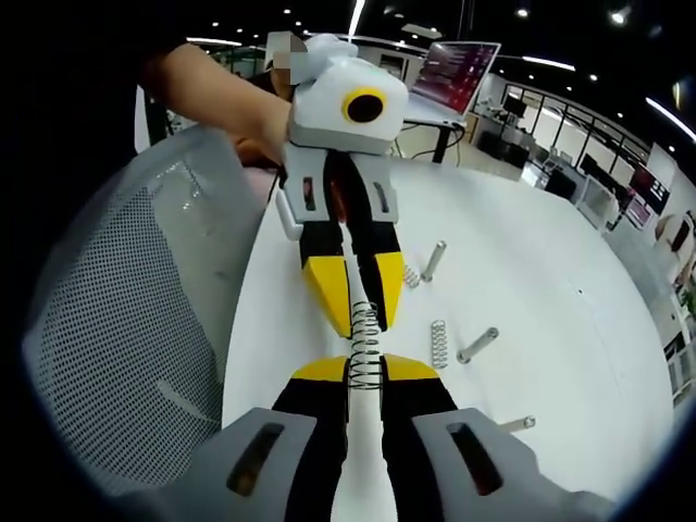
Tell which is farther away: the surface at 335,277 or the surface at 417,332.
Looks like the surface at 417,332.
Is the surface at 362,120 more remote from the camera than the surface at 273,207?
No
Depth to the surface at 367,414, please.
Estimated at 163 mm.
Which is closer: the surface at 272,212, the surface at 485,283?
It's the surface at 485,283.
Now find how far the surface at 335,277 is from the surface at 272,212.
Best guess: 260 mm.
